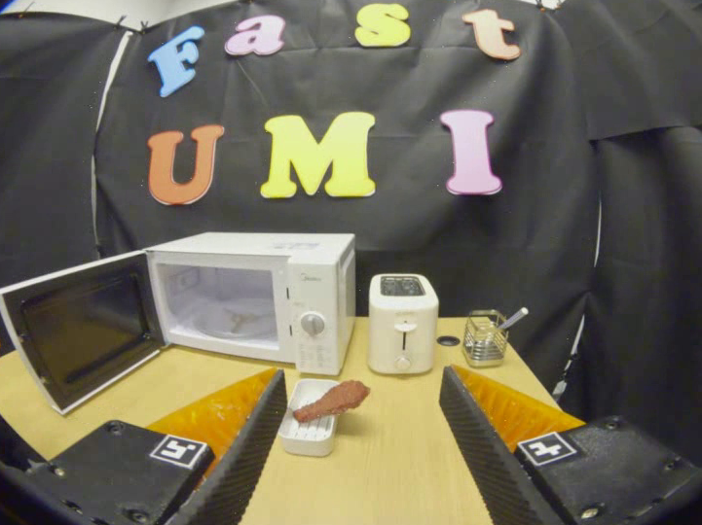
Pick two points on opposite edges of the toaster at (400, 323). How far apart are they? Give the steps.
Physical size ≈ 12.4 cm
Edges: (369, 323), (436, 324)
Apparent size = √((436 - 369)² + (324 - 323)²) = 67 px
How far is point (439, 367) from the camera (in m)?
0.586
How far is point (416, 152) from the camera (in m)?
0.903
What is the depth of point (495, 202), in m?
0.882
